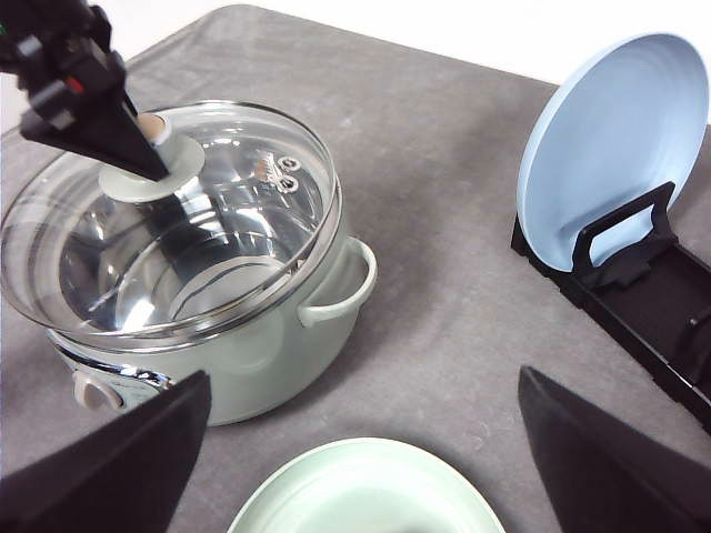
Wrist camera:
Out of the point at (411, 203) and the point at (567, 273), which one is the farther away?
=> The point at (411, 203).
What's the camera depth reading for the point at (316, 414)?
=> 41.8 cm.
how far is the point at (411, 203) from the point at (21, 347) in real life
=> 42.1 cm.
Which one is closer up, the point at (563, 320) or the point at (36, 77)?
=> The point at (36, 77).
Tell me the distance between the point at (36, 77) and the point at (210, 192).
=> 20.5 cm.
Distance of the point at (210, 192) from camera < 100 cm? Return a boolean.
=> True
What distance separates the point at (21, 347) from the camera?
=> 49.1 cm.
